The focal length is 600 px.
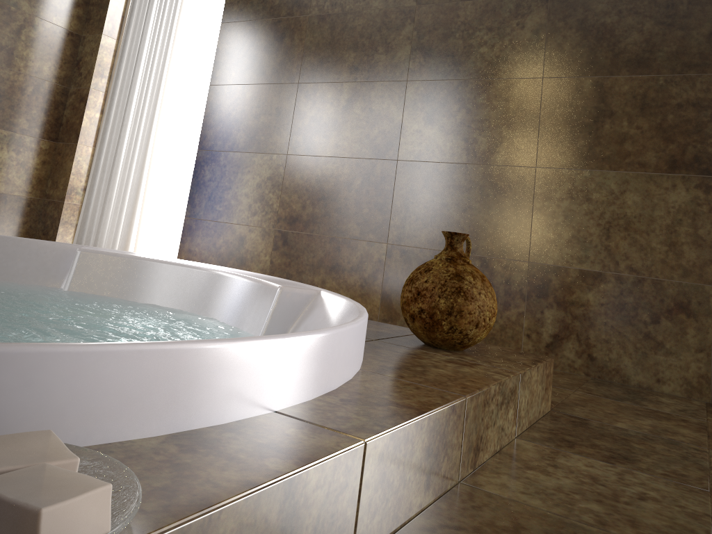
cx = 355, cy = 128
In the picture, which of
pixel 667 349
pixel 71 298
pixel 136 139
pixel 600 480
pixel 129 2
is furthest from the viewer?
pixel 129 2

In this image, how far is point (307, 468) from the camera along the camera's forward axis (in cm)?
56

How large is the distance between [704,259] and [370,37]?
1604mm

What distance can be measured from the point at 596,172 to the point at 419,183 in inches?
27.3

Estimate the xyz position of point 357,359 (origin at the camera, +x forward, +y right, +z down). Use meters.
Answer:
(0.99, 0.00, 0.38)

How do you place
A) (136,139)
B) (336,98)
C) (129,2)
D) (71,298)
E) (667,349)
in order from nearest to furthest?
1. (71,298)
2. (667,349)
3. (336,98)
4. (136,139)
5. (129,2)

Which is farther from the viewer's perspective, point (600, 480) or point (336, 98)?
point (336, 98)

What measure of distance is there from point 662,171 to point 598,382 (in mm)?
743

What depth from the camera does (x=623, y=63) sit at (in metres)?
2.23

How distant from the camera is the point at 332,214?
2.68 meters

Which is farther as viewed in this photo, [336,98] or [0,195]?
[0,195]

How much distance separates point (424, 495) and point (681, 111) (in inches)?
69.0

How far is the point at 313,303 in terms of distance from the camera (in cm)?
151

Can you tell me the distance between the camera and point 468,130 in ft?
8.08

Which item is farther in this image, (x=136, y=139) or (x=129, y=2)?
(x=129, y=2)

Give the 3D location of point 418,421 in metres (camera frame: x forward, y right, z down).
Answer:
(0.78, 0.08, 0.38)

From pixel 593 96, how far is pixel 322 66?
1.25 meters

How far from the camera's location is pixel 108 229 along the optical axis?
10.8 feet

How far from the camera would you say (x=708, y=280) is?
1943 millimetres

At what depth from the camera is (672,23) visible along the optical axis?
2.18 metres

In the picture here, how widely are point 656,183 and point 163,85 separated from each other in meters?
2.53

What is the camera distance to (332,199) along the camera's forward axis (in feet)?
8.87

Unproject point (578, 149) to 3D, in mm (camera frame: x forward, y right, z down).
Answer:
(2235, 829, 76)
